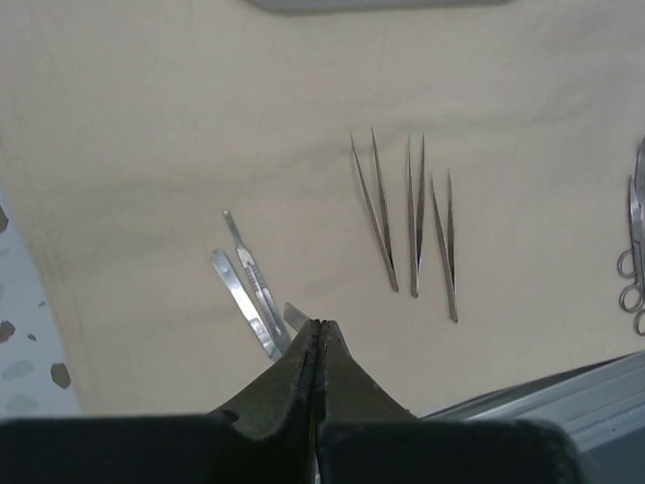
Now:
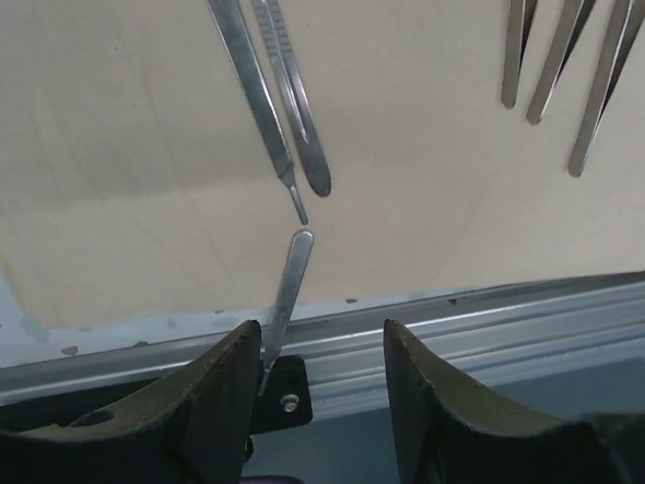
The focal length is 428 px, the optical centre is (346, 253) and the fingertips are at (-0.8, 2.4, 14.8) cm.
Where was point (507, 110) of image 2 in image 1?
[397, 293]
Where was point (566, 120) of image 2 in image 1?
[437, 291]
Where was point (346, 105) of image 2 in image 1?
[298, 306]
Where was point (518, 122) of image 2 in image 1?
[406, 298]
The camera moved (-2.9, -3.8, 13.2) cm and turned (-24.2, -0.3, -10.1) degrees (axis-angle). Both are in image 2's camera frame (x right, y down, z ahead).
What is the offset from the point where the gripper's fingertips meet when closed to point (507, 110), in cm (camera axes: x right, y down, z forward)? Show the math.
In image 1: (397, 293)
Lens distortion: small
Corrected for the turn = (397, 293) rotated by (24.2, 0.3, 10.1) degrees = (410, 117)
Disparity in x = 410 - 507 = -97 px
Pixels from centre = 410 - 346 = 64 px
Depth = (focal length · move right - pixels from centre · move ahead) / disparity = (428 · (-2.9) - 64 · 13.2) / (-97) = (-1241.2 - 844.8) / (-97) = -2086 / (-97) = 21.5 cm
Right of the camera ≈ 8.2 cm
Down from the camera ≈ -7.2 cm
Offset = (right, down, depth) - fingertips = (8.2, -7.2, 21.5) - (-0.8, 2.4, 14.8) = (9.0, -9.6, 6.7) cm
Would the fingertips close on that exact spot? no
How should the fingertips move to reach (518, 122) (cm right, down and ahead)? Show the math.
In image 1: (406, 298)
Lens distortion: small
Corrected for the turn = (406, 298) rotated by (24.2, 0.3, 10.1) degrees = (418, 124)
Disparity in x = 418 - 518 = -100 px
Pixels from centre = 418 - 346 = 72 px
Depth = (focal length · move right - pixels from centre · move ahead) / disparity = (428 · (-2.9) - 72 · 13.2) / (-100) = (-1241.2 - 950.4) / (-100) = -2191.6 / (-100) = 21.9 cm
Right of the camera = (x - centre x) · depth / focal length = (518 - 346) · 21.9 / 428 = 8.8 cm
Down from the camera = (y - centre y) · depth / focal length = (122 - 253) · 21.9 / 428 = -6.7 cm
Offset = (right, down, depth) - fingertips = (8.8, -6.7, 21.9) - (-0.8, 2.4, 14.8) = (9.6, -9.1, 7.1) cm
Would the fingertips close on that exact spot? no
